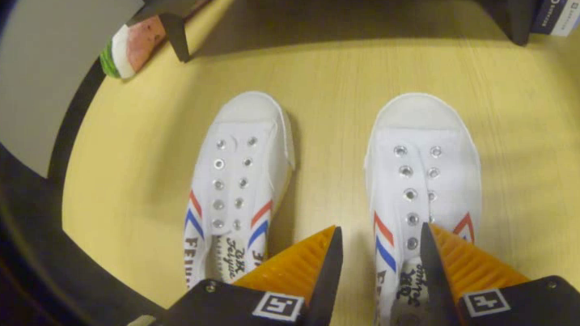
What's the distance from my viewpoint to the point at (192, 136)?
around 0.271 m
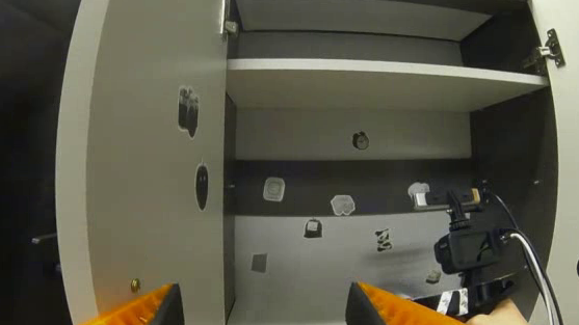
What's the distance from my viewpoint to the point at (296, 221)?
around 0.619 m
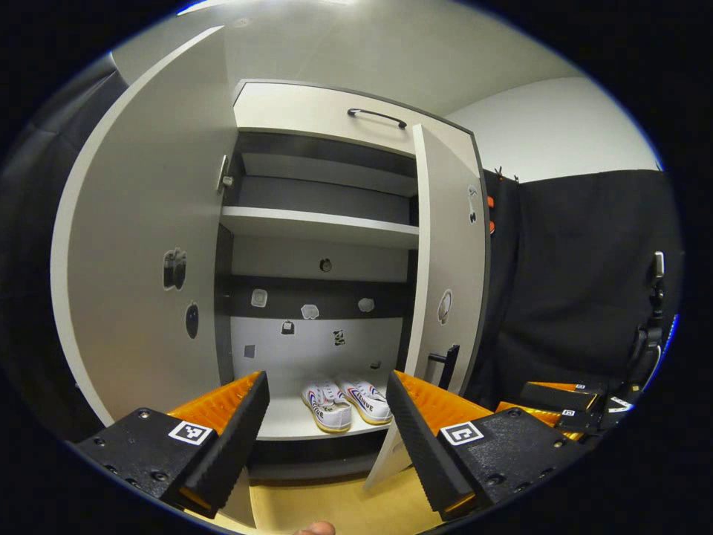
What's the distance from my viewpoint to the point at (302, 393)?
around 0.481 m
